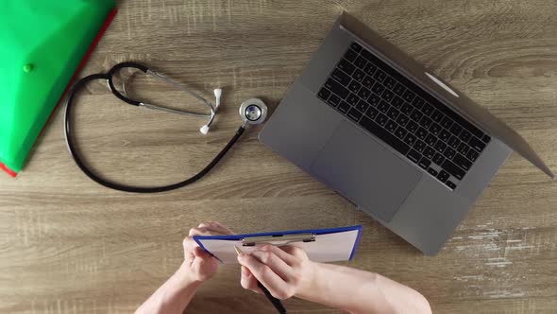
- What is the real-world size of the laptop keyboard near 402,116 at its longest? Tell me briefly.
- Around 274 millimeters, longest side.
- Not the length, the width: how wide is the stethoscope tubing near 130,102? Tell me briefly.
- 267 millimeters
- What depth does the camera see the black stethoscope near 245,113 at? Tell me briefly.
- It's about 1207 millimeters away.
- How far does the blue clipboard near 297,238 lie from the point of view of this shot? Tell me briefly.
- I'd say 1010 millimeters.
